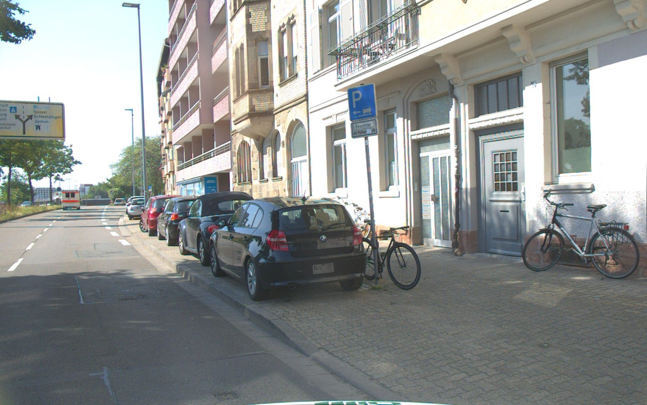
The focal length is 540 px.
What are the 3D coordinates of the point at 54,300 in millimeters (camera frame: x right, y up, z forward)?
(-4348, -1525, 8636)

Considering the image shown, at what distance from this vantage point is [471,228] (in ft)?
37.2

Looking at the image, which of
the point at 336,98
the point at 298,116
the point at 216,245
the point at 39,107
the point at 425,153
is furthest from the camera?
the point at 39,107

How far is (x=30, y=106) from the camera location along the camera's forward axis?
33.8 meters

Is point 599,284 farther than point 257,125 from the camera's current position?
No

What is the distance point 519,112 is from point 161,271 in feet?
26.9

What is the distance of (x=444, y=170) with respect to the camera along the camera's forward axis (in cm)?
1255

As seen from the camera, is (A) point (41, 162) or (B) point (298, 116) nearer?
(B) point (298, 116)

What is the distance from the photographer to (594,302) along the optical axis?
649 cm

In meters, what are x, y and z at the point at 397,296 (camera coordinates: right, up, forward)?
(0.99, -1.32, 7.79)

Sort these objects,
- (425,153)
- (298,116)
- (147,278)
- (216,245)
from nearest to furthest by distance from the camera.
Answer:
(216,245) < (147,278) < (425,153) < (298,116)

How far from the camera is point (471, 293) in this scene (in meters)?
7.52

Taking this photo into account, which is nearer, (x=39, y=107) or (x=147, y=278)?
(x=147, y=278)

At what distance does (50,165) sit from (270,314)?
83216 mm

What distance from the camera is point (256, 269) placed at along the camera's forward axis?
7.76 meters

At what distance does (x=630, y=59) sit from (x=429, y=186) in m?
5.65

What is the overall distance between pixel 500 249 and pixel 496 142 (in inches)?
80.9

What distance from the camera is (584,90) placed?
9.16m

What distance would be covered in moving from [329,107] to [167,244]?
6.56 metres

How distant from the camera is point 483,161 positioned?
11.2 meters

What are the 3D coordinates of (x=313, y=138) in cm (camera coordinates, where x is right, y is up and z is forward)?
(-52, 194, 1835)

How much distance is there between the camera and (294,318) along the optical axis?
705cm

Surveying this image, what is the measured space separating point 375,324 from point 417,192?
720 centimetres
